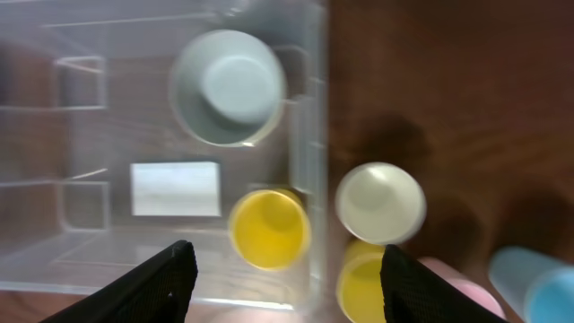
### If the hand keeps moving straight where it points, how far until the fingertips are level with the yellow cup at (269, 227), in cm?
22

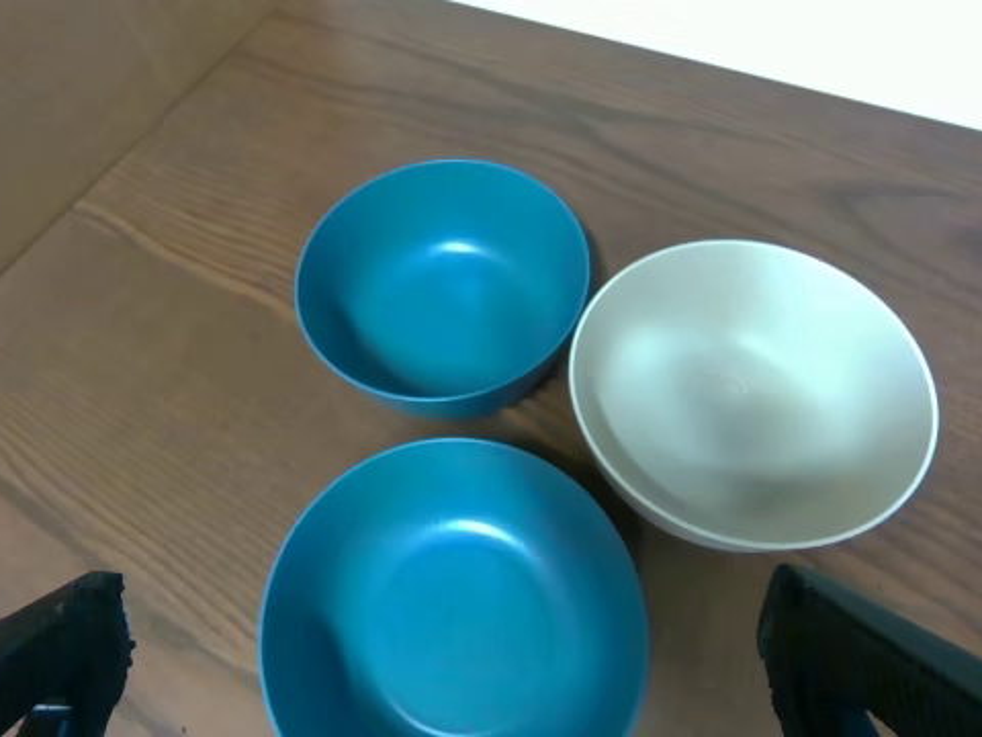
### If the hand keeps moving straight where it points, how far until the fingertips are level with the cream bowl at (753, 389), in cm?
27

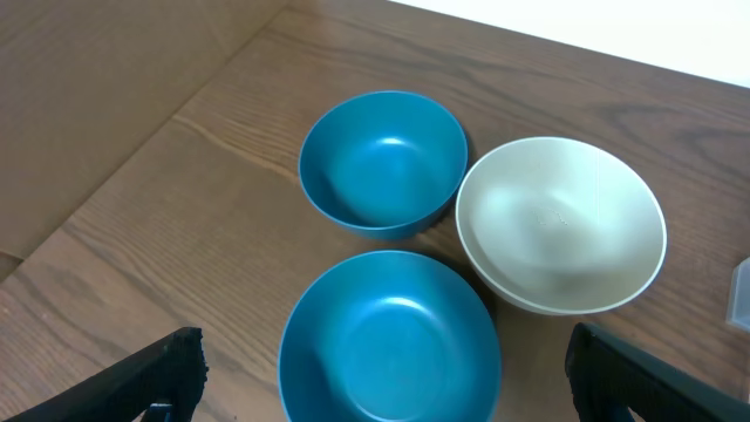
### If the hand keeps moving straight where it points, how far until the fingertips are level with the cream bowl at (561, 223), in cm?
27

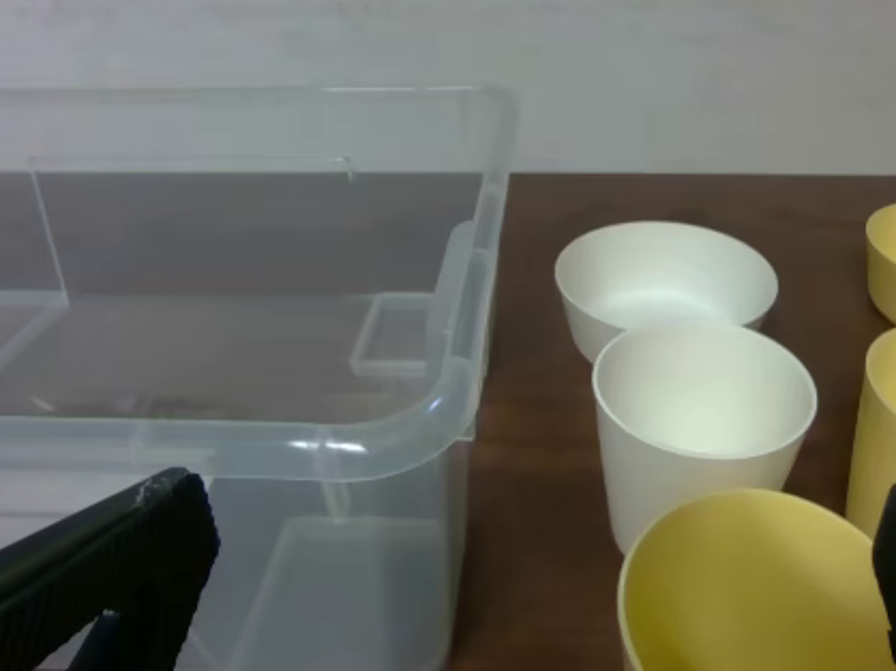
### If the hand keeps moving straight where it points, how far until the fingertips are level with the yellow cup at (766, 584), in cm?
7

